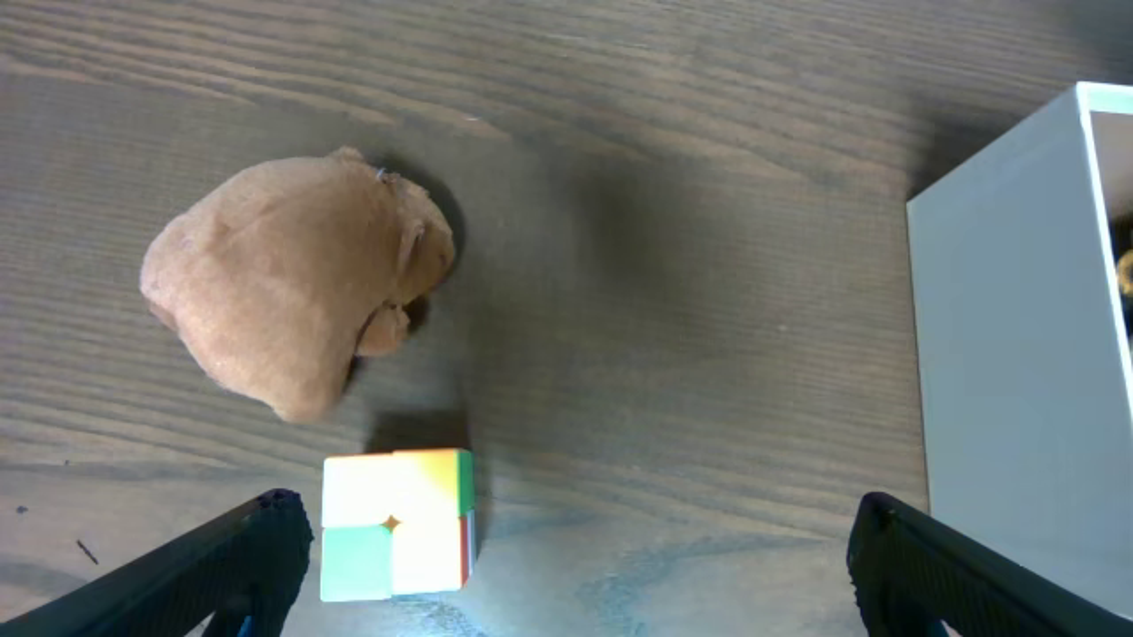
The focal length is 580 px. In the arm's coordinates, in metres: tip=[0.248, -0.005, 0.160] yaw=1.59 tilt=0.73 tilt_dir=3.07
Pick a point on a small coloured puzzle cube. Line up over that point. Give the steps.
Small coloured puzzle cube: pixel (399, 515)
Going straight down, the gripper lands at: (538, 495)
Error right in the image ≈ -0.051 m
Error up in the image ≈ -0.006 m
Image right, in the arm's axes = (cos(yaw), sin(yaw)) = (cos(1.59), sin(1.59)) = (-0.019, 1.000)
Image up, in the arm's axes = (-sin(yaw), cos(yaw)) = (-1.000, -0.019)
Move = error right · image right + error up · image up = -0.051 · (-0.019, 1.000) + (-0.006) · (-1.000, -0.019) = (0.007, -0.051) m
New position = tip + move = (0.248, -0.005) + (0.007, -0.051) = (0.255, -0.056) m
Length of the move = √(0.007² + (-0.051)²) = 0.051 m
Lined up to begin with (within 0.02 m)? 0.051 ≥ 0.02, so no
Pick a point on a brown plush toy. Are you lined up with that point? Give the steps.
Brown plush toy: pixel (285, 271)
Going straight down, the gripper lands at: (538, 495)
Error right in the image ≈ -0.090 m
Error up in the image ≈ 0.074 m
Image right, in the arm's axes = (cos(yaw), sin(yaw)) = (cos(1.59), sin(1.59)) = (-0.019, 1.000)
Image up, in the arm's axes = (-sin(yaw), cos(yaw)) = (-1.000, -0.019)
Move = error right · image right + error up · image up = -0.090 · (-0.019, 1.000) + 0.074 · (-1.000, -0.019) = (-0.072, -0.091) m
New position = tip + move = (0.248, -0.005) + (-0.072, -0.091) = (0.176, -0.096) m
Length of the move = √((-0.072)² + (-0.091)²) = 0.116 m
Lined up (within 0.02 m)? 0.116 ≥ 0.02, so no
